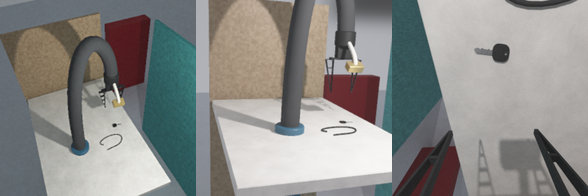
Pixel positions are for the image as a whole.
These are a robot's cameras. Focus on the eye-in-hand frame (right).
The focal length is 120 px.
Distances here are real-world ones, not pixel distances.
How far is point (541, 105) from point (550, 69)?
0.061 m

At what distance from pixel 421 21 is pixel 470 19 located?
84.9cm

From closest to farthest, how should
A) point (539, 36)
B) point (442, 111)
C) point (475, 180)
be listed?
point (539, 36)
point (475, 180)
point (442, 111)

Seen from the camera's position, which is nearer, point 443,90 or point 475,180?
point 443,90

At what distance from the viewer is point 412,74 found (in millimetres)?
689

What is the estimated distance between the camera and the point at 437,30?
161 mm

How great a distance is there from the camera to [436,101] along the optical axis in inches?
37.36

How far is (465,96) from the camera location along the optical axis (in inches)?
8.01

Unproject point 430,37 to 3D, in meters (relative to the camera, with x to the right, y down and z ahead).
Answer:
(-0.078, -0.079, 0.165)

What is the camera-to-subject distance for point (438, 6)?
0.150 meters

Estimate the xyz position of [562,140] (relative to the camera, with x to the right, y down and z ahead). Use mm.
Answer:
(147, 85, 244)

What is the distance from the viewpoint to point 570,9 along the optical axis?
147 mm

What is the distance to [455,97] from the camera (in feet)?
0.670

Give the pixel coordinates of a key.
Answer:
(496, 52)

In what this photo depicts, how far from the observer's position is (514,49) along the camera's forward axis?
16.9 cm

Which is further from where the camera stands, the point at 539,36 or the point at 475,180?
the point at 475,180

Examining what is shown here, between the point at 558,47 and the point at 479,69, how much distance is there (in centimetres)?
11.4

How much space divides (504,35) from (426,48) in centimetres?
85.3
